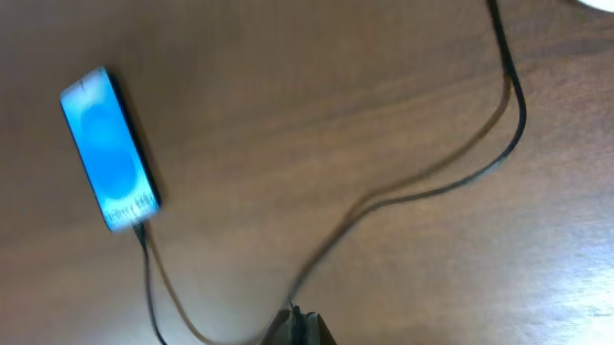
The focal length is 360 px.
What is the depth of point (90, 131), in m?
0.385
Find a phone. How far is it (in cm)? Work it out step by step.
Pixel: (94, 108)
Opposite edges: (82, 77), (137, 223)
Size in pixels = sqrt((137 - 82)**2 + (223 - 77)**2) = 156 px
True size ~ 17.3 cm
Distance from the camera = focal length * true size / size in pixels = 360 * 17.3 / 156 = 39.9 cm
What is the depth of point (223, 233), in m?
0.357
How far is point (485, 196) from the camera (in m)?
0.288
